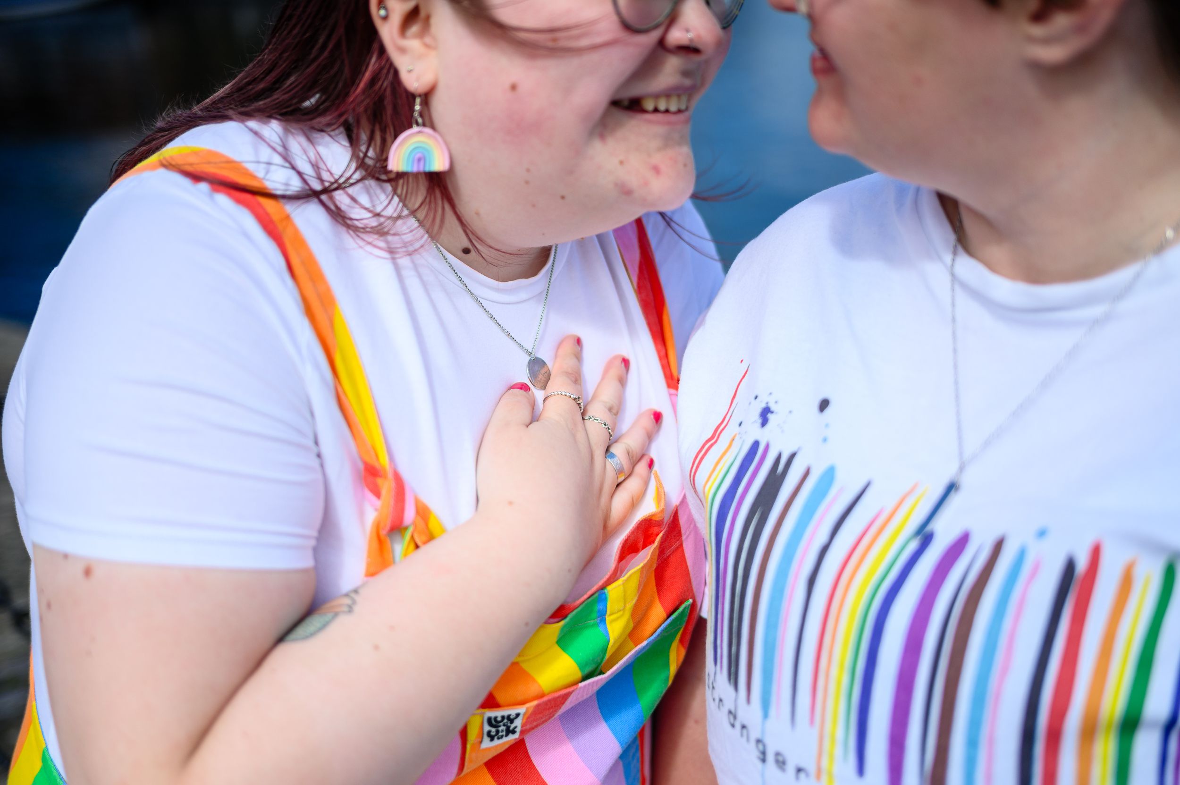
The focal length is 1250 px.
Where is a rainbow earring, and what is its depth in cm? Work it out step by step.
Location: (419, 147)
Edges: (414, 96), (421, 171)
Apparent span = √((421 − 414)² + (171 − 96)²) = 75 px
True span ≈ 5.3 cm
Depth = focal length × true span / apparent span = 1250 × 5.3 / 75 = 88.3 cm
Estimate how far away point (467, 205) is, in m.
0.91
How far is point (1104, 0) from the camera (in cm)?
67.9
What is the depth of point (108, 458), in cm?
71.0
